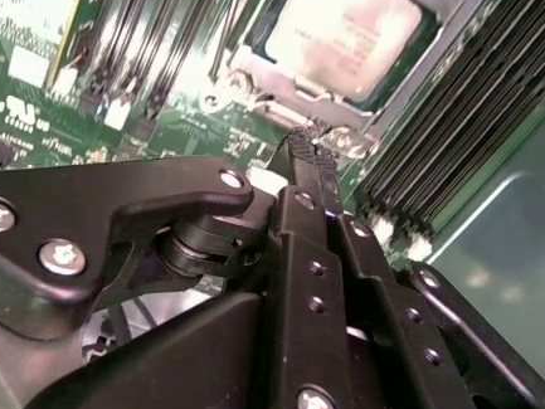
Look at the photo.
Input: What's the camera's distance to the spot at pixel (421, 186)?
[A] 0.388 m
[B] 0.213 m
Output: [B]
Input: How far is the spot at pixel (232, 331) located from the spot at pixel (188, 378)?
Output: 0.013 m.
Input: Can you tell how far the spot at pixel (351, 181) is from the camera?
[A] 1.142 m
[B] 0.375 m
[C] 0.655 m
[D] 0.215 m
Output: [D]
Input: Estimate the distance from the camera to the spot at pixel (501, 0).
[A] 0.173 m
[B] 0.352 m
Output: [A]
